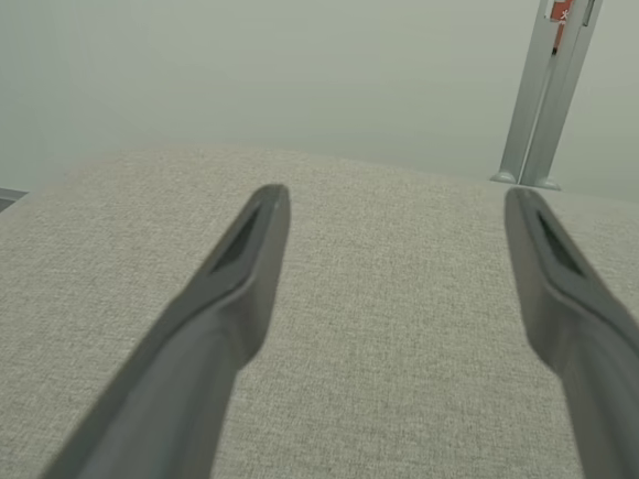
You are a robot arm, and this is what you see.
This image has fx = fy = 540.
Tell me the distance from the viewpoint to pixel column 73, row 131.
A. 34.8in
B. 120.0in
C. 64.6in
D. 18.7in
A
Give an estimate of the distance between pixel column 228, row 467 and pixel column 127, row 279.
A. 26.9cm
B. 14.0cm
B
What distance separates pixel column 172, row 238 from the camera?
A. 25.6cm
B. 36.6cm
B
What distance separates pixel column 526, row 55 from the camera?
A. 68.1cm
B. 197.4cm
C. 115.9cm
A
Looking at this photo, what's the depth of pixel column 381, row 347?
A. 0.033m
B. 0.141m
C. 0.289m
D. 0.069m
C
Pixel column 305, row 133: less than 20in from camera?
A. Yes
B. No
B
